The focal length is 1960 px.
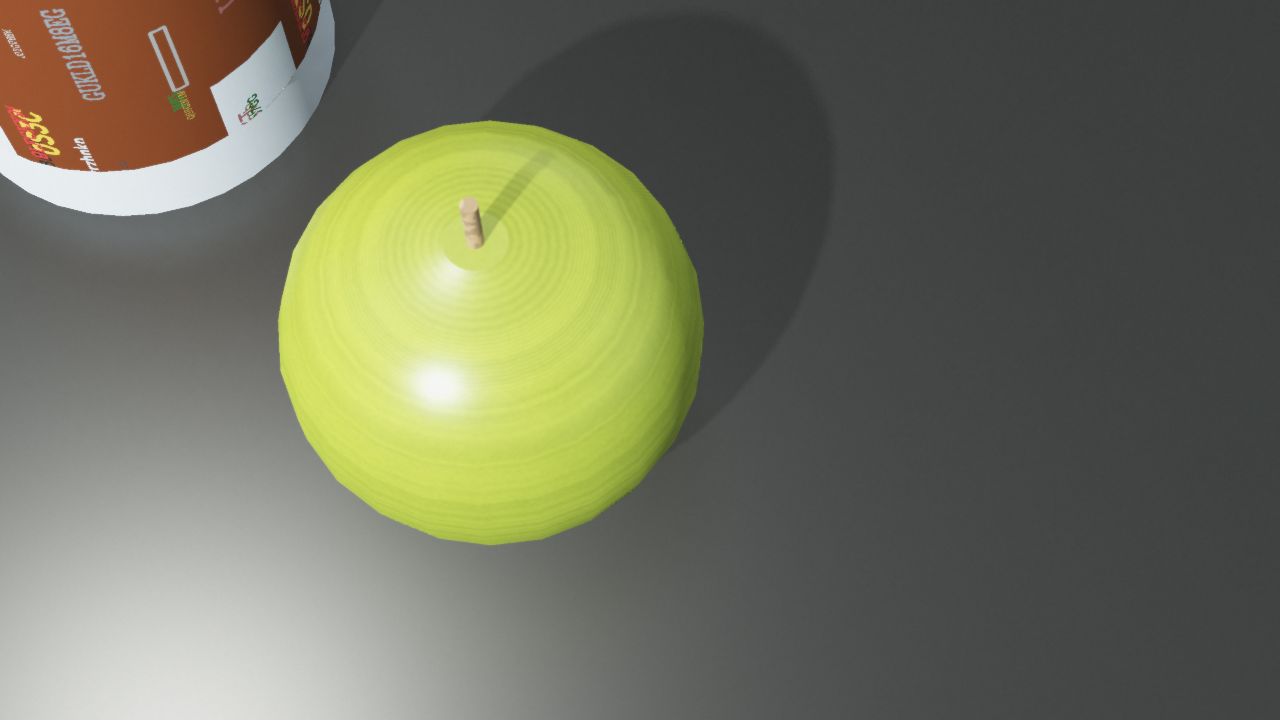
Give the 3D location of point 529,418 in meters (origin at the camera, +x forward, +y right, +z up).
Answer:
(0.266, -0.015, -0.008)

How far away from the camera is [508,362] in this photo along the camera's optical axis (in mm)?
264

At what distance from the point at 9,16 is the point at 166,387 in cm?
6.9

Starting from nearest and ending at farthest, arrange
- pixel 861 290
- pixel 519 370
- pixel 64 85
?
pixel 519 370, pixel 64 85, pixel 861 290

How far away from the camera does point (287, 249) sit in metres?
0.333

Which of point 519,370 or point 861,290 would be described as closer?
point 519,370

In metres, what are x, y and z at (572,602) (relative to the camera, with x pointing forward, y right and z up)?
(0.306, -0.011, -0.038)

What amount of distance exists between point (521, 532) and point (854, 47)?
11.7 centimetres

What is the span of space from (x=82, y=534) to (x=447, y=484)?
2.96 inches

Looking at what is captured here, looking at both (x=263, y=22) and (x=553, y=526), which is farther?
(x=263, y=22)

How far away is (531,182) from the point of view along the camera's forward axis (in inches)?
10.74

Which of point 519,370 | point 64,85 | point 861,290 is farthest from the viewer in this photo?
point 861,290

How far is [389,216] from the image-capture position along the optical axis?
0.889ft

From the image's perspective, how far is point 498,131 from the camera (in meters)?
0.282

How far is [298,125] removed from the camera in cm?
34.0

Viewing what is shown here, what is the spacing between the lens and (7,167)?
0.333 metres

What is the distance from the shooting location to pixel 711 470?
12.41 inches

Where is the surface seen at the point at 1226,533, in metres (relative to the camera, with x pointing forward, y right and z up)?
(0.310, 0.092, -0.027)

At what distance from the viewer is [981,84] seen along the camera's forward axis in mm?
345

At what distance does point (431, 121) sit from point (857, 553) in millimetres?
106

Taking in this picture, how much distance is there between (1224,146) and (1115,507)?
0.232 feet

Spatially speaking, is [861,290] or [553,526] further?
[861,290]

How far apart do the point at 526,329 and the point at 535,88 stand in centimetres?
9.2
